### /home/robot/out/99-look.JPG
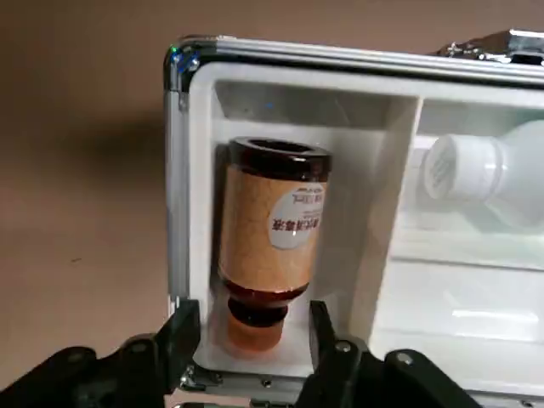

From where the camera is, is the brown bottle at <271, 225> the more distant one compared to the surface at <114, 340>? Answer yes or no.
No
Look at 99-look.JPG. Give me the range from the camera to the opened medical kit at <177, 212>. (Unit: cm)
Roughly 13.2 cm
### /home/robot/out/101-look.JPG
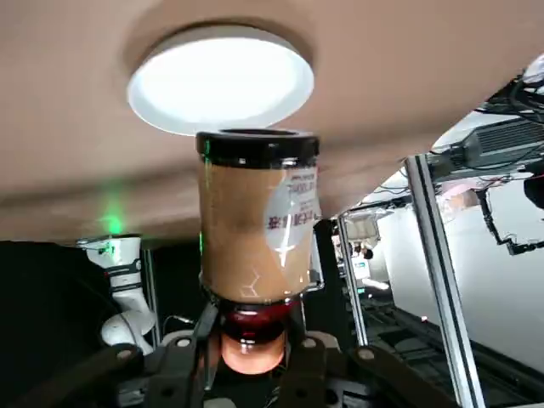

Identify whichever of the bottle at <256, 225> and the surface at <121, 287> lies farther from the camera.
The surface at <121, 287>
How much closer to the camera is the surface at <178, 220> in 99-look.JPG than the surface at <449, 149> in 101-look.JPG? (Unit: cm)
66.2 cm
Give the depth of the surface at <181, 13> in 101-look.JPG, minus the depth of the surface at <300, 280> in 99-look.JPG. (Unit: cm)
9.8 cm
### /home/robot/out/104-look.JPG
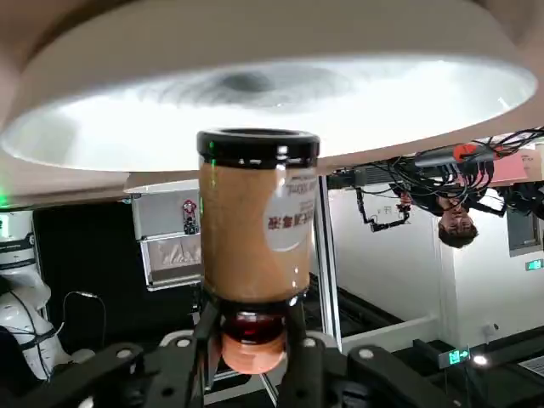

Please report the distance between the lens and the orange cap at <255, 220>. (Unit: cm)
Roughly 11.2 cm
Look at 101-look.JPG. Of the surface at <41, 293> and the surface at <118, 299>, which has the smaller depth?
The surface at <41, 293>
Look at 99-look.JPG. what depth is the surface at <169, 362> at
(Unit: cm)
Roughly 11.0 cm
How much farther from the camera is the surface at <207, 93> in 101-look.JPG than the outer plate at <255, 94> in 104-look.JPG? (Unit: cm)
20.8 cm
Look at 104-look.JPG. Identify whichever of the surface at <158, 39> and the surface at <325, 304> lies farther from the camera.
The surface at <325, 304>
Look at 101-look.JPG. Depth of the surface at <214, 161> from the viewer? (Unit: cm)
Roughly 10.9 cm
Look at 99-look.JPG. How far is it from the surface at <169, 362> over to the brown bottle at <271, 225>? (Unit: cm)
Roughly 6.0 cm
